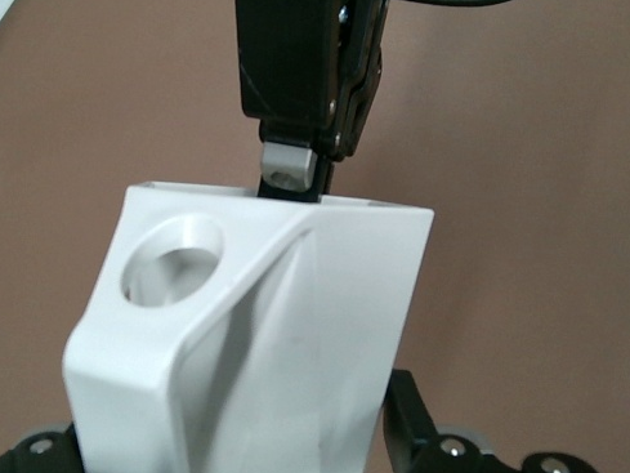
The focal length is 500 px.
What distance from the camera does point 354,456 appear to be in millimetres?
156

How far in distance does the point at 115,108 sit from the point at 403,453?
519mm

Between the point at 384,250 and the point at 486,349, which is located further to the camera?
the point at 486,349

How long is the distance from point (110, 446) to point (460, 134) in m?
0.51

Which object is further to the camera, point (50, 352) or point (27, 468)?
point (50, 352)

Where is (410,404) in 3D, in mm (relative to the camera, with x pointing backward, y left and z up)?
(-134, -25, -44)

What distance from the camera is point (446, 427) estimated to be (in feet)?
1.61

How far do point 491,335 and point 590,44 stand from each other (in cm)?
34.7

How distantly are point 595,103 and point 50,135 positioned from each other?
602 millimetres

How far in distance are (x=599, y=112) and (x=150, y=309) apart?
588 mm

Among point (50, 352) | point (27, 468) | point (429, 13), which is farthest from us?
point (429, 13)

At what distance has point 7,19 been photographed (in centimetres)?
56.0

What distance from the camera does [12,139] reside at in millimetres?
531

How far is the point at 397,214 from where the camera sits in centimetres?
14.6

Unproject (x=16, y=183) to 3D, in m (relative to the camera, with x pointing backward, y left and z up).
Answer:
(-0.522, 0.324, 0.057)

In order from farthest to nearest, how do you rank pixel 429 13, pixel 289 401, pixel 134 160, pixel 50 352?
pixel 429 13 → pixel 134 160 → pixel 50 352 → pixel 289 401

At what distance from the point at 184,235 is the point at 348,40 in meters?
0.10

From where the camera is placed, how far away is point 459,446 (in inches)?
4.42

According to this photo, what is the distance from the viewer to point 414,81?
55.6 cm

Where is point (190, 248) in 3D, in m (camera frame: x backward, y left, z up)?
(-0.117, 0.029, -0.003)

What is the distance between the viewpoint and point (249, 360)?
5.10 inches

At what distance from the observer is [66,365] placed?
90 millimetres

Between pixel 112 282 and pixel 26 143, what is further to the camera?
pixel 26 143
